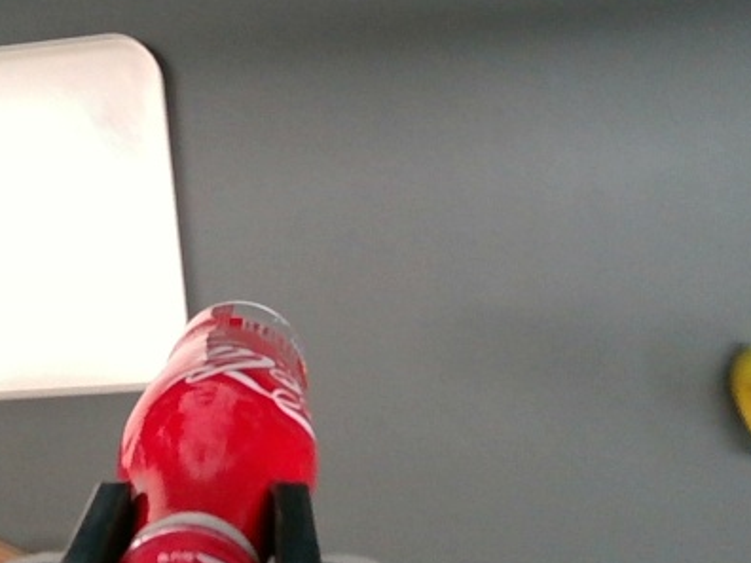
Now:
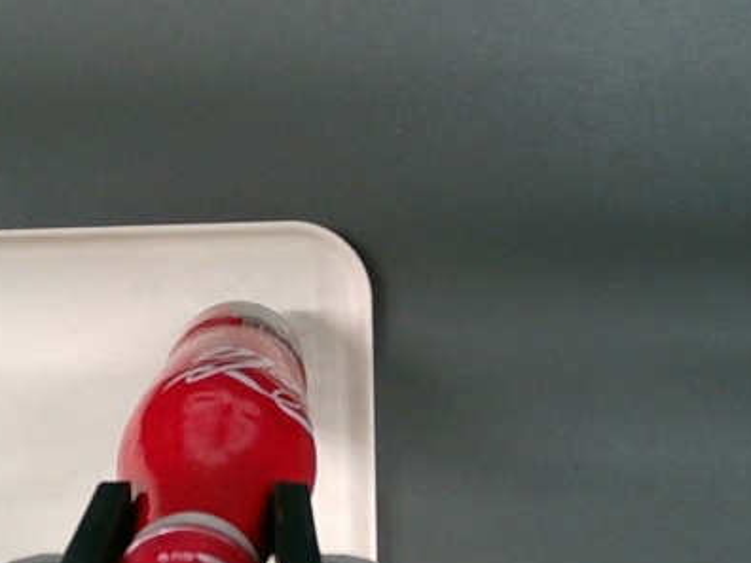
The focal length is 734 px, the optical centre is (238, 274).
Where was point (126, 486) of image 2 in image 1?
on the gripper
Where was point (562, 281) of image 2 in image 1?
[278, 63]
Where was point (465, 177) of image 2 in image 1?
[217, 2]
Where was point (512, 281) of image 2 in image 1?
[249, 65]
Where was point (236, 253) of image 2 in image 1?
[83, 60]
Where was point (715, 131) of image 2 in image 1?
out of view
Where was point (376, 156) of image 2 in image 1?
out of view
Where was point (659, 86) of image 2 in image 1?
out of view
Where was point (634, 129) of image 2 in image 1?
out of view
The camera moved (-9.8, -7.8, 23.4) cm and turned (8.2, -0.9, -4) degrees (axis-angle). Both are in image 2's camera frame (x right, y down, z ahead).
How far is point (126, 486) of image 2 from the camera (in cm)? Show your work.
Same point in image 1: it moves with the camera, so can't triangulate
Depth by eye ≈ 15.0 cm
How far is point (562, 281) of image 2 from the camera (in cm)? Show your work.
Same point in image 1: (278, 63)
Lens distortion: small
Corrected for the turn = (278, 63) rotated by (-8.2, 0.9, 4) degrees = (299, 176)
Disparity in x = 299 - 562 = -263 px
Pixels from centre = 299 - 238 = 61 px
Depth = (focal length × move right - pixels from centre × move ahead) / disparity = (734 × (-9.8) - 61 × 23.4) / (-263) = (-7193.2 - 1427.4) / (-263) = -8620.6 / (-263) = 32.8 cm
